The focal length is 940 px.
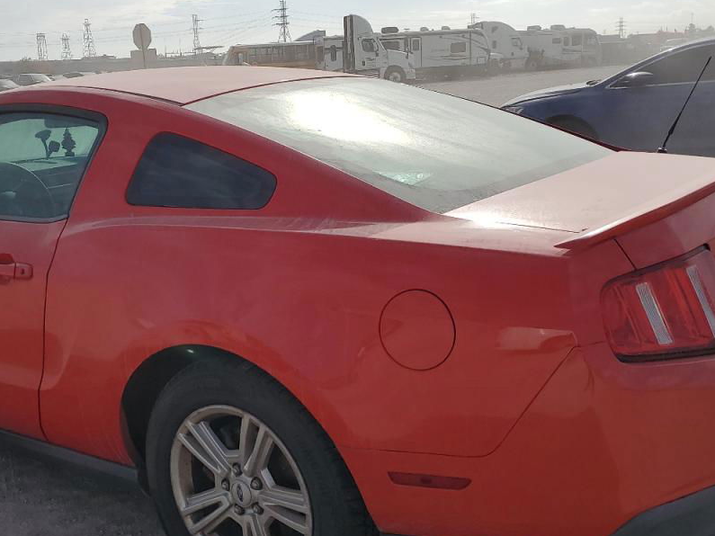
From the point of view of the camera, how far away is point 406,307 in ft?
7.19

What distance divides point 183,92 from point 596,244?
1.47 m

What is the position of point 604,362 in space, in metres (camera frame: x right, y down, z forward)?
(0.52, 0.20, 2.05)

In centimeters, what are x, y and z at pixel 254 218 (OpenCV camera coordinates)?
(-27, -13, 249)

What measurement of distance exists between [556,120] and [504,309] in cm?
790

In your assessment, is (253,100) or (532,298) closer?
(532,298)

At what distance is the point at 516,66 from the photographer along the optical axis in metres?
59.2

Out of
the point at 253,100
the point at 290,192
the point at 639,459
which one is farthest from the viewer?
the point at 253,100

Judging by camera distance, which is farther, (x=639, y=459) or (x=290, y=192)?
(x=290, y=192)

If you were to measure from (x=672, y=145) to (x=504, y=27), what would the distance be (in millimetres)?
45995

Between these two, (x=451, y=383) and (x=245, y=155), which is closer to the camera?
(x=451, y=383)

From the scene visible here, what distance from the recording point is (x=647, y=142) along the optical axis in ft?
31.1

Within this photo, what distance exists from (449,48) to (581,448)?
48.7 m

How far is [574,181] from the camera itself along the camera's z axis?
9.17ft

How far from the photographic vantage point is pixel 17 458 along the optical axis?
3.70 metres

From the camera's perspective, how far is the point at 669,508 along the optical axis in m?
2.12

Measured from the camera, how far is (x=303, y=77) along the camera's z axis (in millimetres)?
3429

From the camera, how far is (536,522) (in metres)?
2.17

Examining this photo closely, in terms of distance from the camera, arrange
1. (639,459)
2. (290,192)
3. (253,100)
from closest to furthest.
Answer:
(639,459)
(290,192)
(253,100)

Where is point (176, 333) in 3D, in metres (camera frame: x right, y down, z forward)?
(-0.49, 0.18, 2.53)

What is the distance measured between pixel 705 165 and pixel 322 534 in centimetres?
157

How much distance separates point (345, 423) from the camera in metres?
2.27

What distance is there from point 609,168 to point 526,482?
1.23 metres
